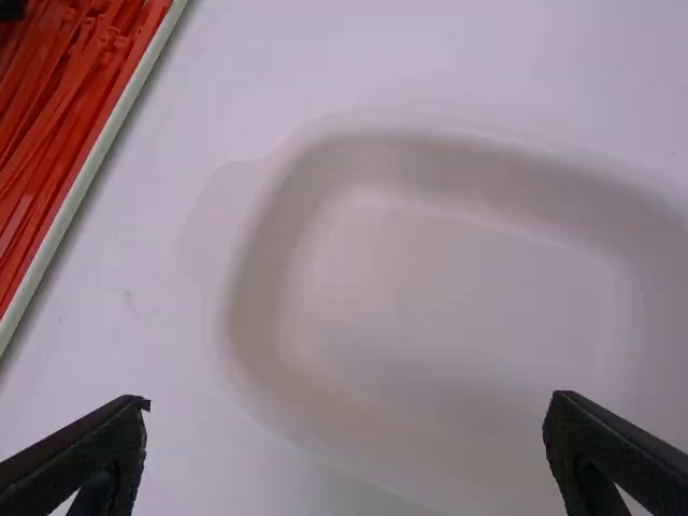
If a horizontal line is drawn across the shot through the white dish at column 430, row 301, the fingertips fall below it.
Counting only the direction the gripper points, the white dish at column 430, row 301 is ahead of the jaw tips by 4.0 inches.
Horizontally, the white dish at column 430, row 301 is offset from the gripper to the right.
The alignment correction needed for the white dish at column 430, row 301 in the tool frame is 1.5 inches right and 1.2 inches down.
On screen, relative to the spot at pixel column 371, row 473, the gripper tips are higher.
